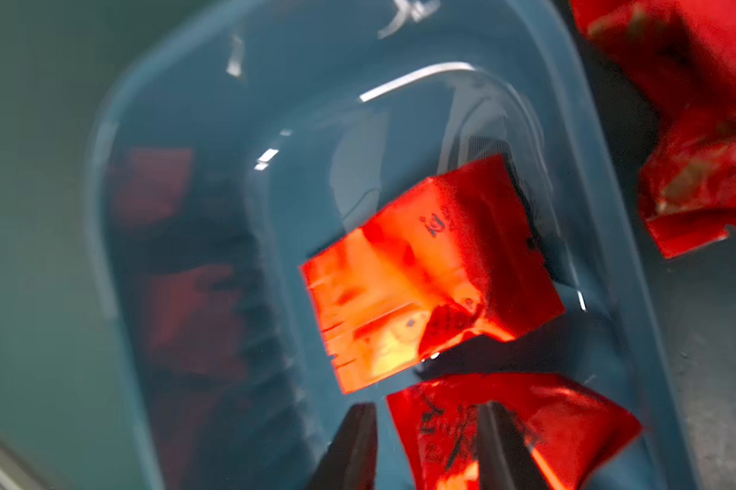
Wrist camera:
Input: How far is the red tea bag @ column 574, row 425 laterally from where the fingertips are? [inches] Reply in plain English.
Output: Just about 1.8 inches right.
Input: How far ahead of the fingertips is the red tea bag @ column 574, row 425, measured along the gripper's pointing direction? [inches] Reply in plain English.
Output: The red tea bag @ column 574, row 425: 0.4 inches.
